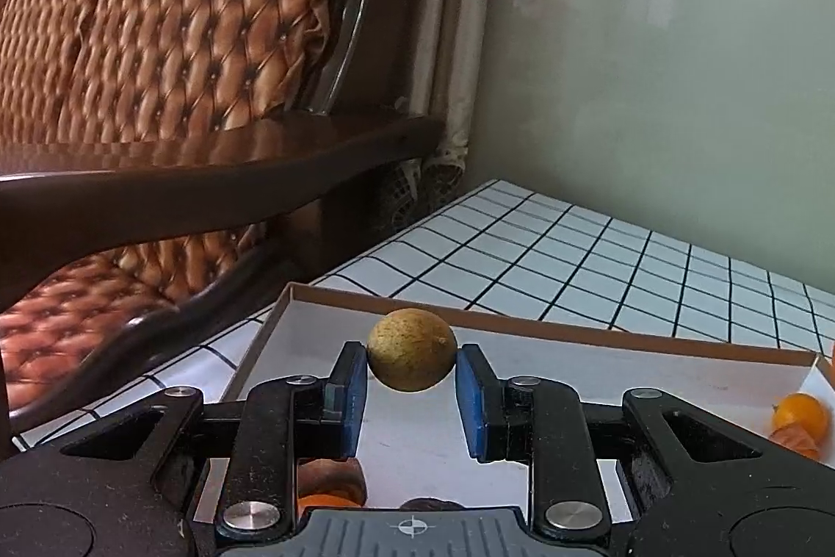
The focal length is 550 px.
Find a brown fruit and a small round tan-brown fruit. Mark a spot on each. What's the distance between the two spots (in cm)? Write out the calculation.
Brown fruit: pixel (333, 478), depth: about 18.4 cm
Small round tan-brown fruit: pixel (412, 347), depth: about 14.0 cm
Offset in the image plane: about 6.7 cm
Depth offset = 18.4 - 14.0 = 4.4 cm
Distance = sqrt(offset in the image plane^2 + depth offset^2) = sqrt(6.7^2 + 4.4^2) = 8.0 cm
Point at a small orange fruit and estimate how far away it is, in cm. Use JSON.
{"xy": [800, 419], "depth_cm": 24.0}
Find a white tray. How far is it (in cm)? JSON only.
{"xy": [561, 364], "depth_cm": 28.0}
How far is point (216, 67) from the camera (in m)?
0.557
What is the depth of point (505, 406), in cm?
10.1
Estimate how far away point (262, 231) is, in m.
0.542
